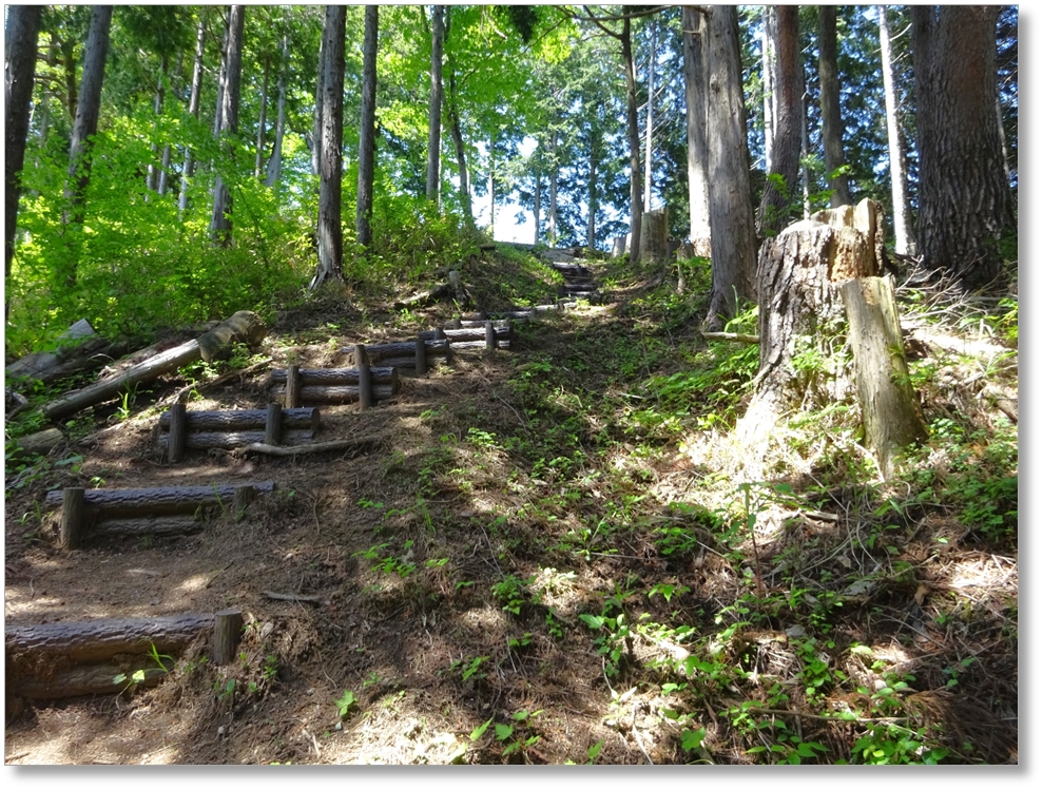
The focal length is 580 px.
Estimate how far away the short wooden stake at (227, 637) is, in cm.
264.8
